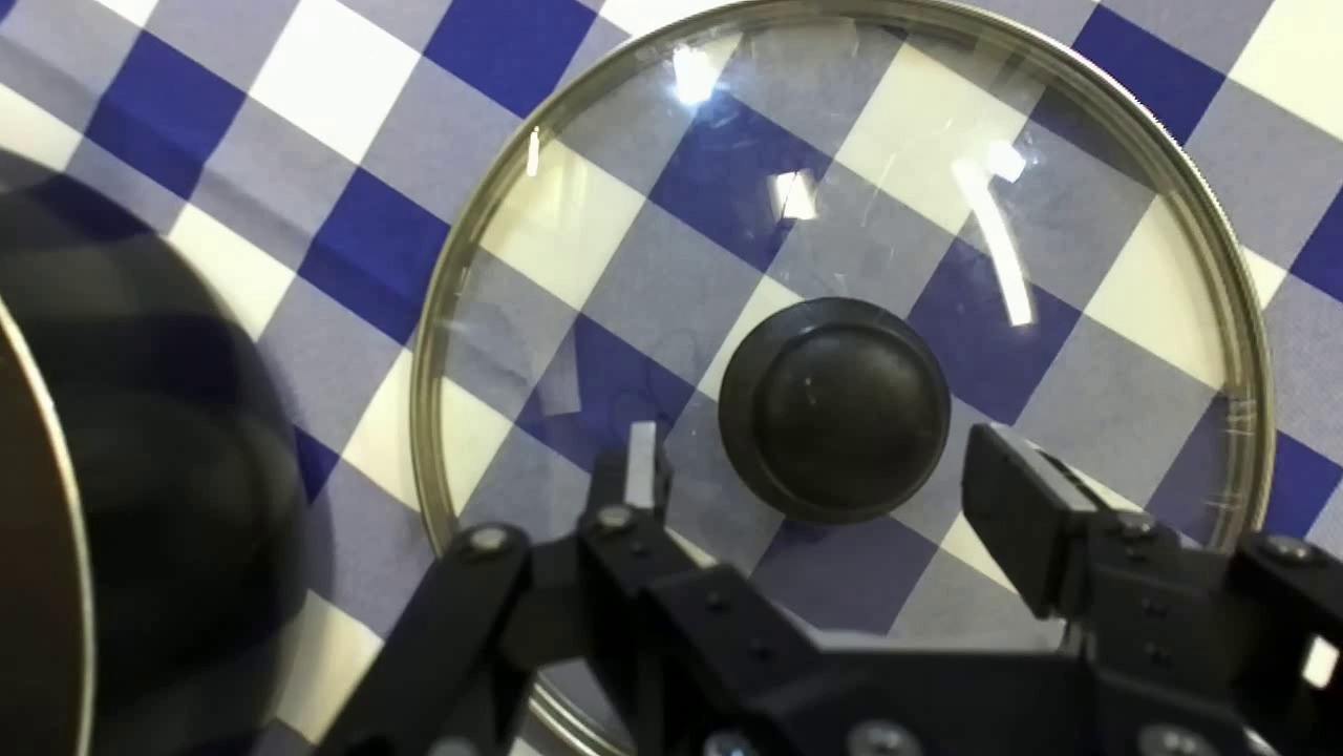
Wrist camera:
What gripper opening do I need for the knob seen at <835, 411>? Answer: around 5.6 cm
